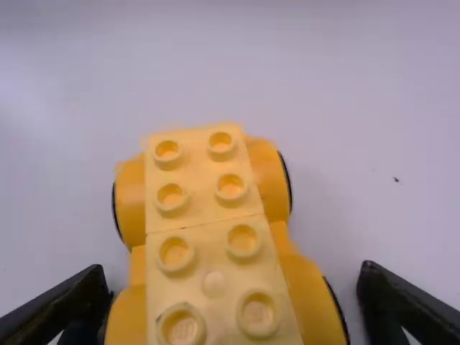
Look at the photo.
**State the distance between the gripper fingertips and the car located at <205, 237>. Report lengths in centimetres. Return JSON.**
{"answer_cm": 3.1}

